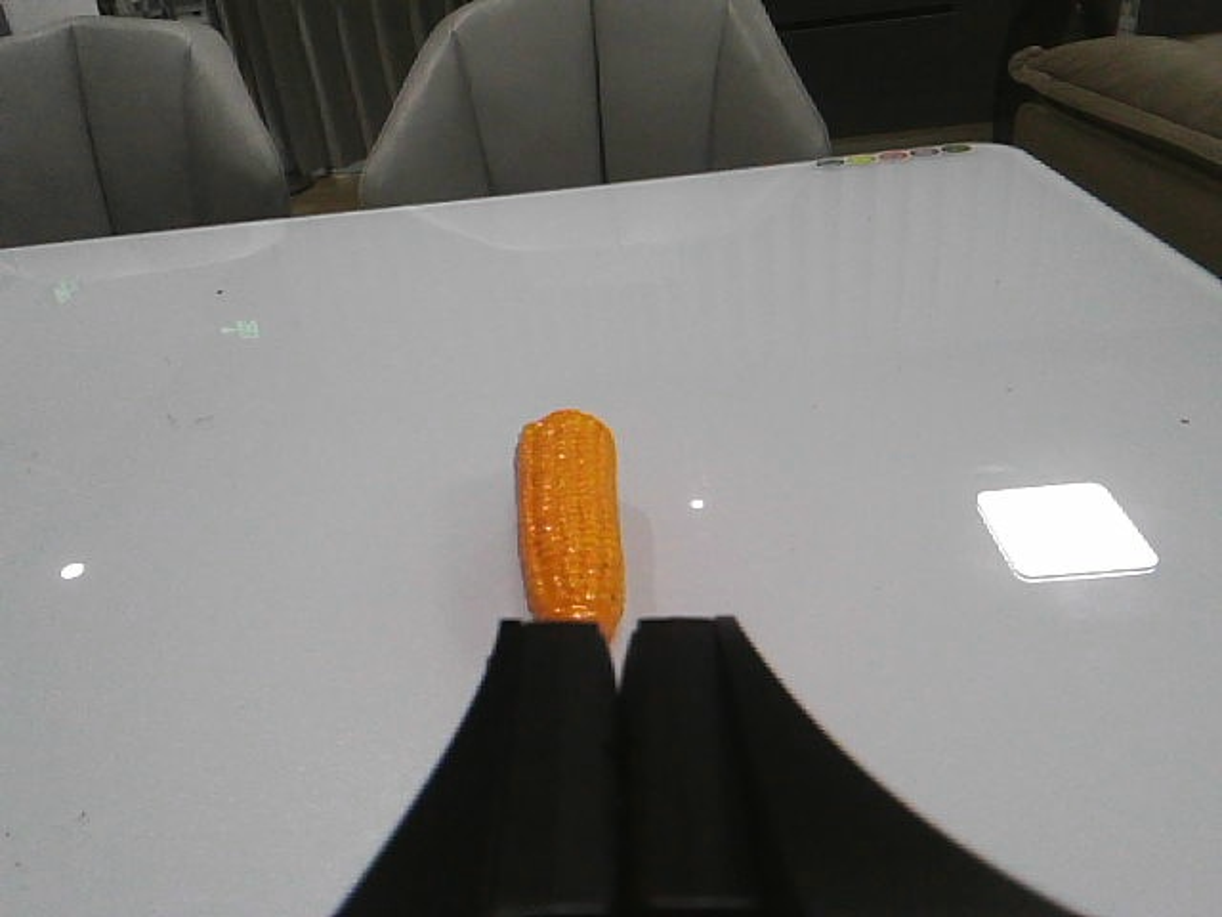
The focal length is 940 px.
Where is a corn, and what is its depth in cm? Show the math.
Pixel: (569, 549)
Edges: (521, 527), (618, 523)
Size in the image = √((618 − 521)² + (527 − 523)²) = 97 px
True size ≈ 3.8 cm
Depth = focal length × true size / size in the image = 940 × 3.8 / 97 = 36.8 cm
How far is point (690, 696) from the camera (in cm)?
10.0
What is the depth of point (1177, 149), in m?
1.170
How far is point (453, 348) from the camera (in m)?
0.599
